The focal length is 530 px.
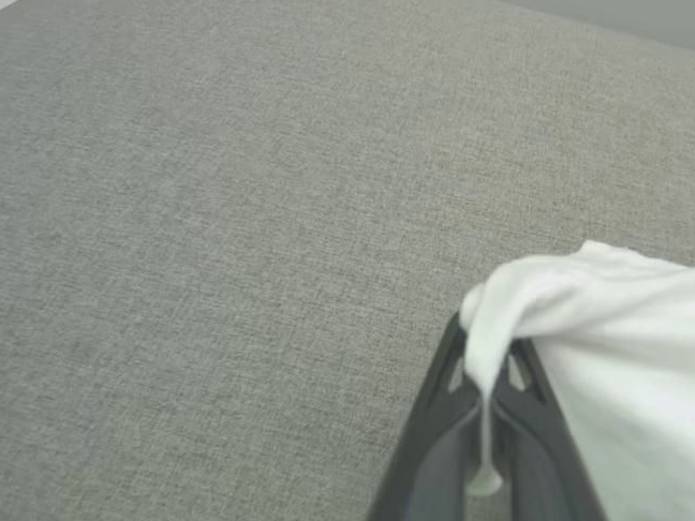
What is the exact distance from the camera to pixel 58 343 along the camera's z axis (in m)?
0.194

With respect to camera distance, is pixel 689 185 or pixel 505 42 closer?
pixel 689 185

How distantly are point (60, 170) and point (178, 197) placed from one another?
0.053m

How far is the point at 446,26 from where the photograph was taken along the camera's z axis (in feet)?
1.093

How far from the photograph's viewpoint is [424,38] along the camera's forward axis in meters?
0.318

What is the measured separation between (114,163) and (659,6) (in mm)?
571

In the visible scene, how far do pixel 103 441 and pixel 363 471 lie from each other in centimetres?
7.9

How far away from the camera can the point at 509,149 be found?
0.247 metres

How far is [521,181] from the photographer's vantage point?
232 mm

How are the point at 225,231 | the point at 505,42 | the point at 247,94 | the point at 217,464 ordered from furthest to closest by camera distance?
1. the point at 505,42
2. the point at 247,94
3. the point at 225,231
4. the point at 217,464

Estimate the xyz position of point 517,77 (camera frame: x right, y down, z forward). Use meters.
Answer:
(0.096, -0.105, 0.289)

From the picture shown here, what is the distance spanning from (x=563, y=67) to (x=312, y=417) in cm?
25.4

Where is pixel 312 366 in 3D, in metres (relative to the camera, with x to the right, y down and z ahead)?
(-0.011, 0.036, 0.182)

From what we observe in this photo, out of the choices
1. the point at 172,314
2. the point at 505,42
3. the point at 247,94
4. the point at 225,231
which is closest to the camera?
the point at 172,314

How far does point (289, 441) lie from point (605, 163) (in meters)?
0.192

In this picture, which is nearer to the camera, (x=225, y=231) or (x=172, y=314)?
(x=172, y=314)

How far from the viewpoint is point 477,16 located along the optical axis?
34.6 centimetres

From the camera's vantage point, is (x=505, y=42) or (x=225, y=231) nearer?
(x=225, y=231)

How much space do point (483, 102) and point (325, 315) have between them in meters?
0.152

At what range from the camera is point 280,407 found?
0.174m

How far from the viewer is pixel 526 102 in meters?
0.273

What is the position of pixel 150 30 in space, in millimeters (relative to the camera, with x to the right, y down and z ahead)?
(-106, -128, 325)

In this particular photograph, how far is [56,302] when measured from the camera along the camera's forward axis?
0.204m
